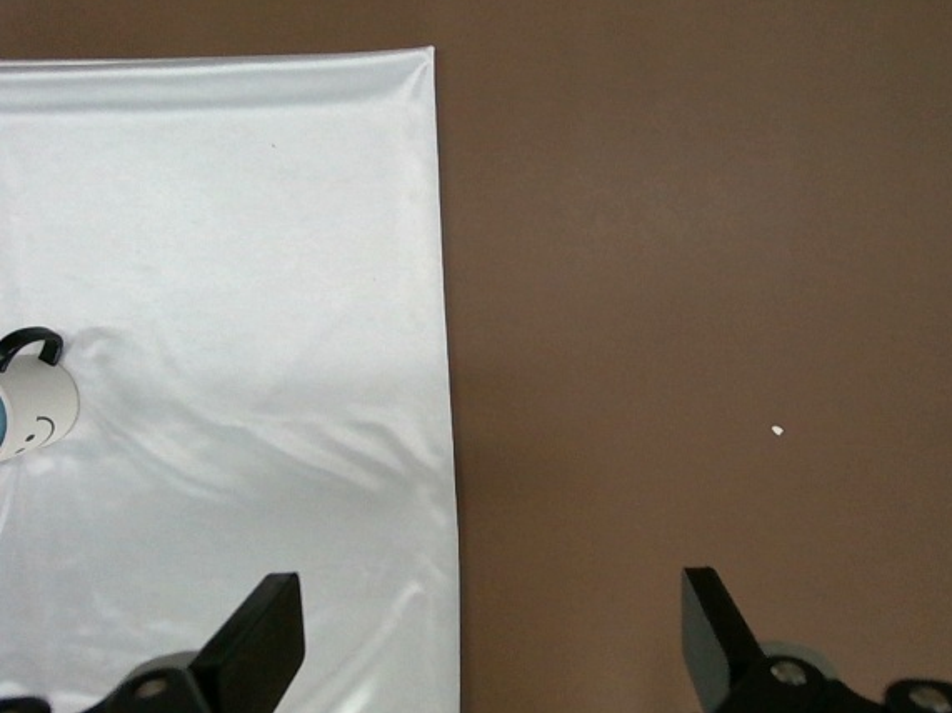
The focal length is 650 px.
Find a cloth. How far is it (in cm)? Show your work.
Location: (220, 225)
Opposite edges: (80, 394), (447, 394)
Size in pixels = 447 - 80 = 367 px
Actual size ~ 34.6 cm
Depth = focal length * actual size / size in pixels = 650 * 34.6 / 367 = 61.3 cm
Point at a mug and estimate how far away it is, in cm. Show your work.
Location: (39, 392)
Opposite edges: (40, 327), (40, 447)
Size in pixels = 447 - 327 = 120 px
Actual size ~ 10.7 cm
Depth = focal length * actual size / size in pixels = 650 * 10.7 / 120 = 58.0 cm
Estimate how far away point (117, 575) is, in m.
0.62
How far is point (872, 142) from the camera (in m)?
0.57
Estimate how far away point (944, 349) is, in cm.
58.7
